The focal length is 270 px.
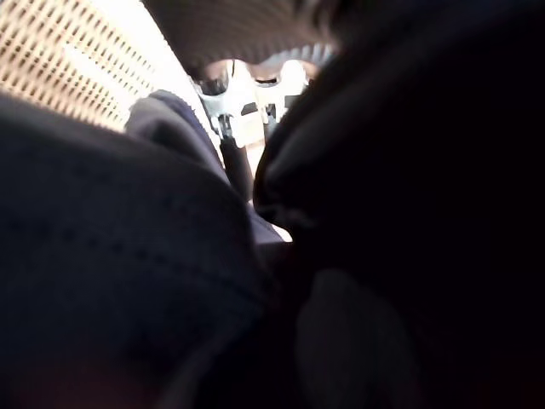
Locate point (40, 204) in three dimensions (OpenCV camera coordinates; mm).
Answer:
(-52, -3, 58)

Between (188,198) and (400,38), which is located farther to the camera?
(188,198)

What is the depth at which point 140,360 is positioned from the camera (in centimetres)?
6.0

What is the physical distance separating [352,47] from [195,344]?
0.258 ft

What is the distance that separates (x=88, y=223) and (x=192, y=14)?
0.198 ft

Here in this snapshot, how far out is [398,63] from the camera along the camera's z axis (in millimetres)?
53

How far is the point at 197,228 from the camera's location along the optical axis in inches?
2.88

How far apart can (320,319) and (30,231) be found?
68 mm

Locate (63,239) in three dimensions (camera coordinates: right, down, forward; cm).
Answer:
(-4.8, 0.5, 6.0)

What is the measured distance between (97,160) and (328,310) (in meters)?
0.066

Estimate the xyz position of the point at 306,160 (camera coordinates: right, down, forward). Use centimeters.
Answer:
(0.8, -1.6, 7.3)

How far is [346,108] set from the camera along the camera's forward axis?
6.3 centimetres

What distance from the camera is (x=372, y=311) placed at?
62 mm

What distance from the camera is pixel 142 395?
0.060 metres

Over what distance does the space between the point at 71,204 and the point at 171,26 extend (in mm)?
55

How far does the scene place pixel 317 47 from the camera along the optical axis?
8.3cm

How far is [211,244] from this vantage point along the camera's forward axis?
74mm

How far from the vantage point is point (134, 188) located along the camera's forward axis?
0.219 ft
